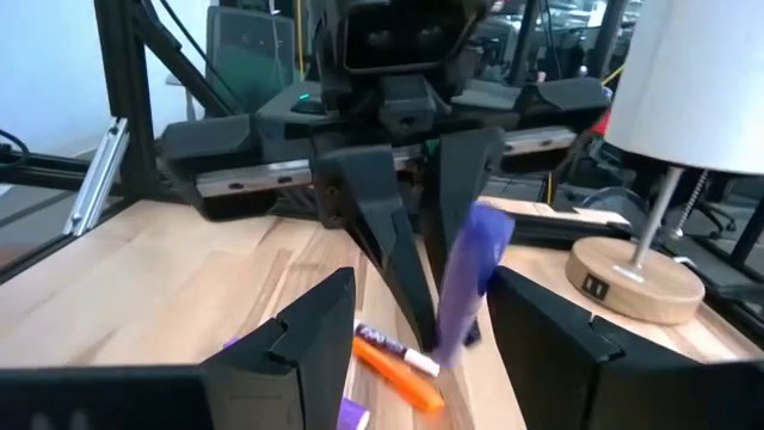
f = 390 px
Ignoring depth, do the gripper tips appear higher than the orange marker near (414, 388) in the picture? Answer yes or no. Yes
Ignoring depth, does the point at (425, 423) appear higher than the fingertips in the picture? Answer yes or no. No
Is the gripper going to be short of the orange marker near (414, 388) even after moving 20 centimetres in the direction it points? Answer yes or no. No
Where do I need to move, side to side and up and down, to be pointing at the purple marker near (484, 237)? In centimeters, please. 1.1 centimetres right, 1.9 centimetres up
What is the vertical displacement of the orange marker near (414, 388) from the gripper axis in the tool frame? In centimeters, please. 16.3 centimetres down
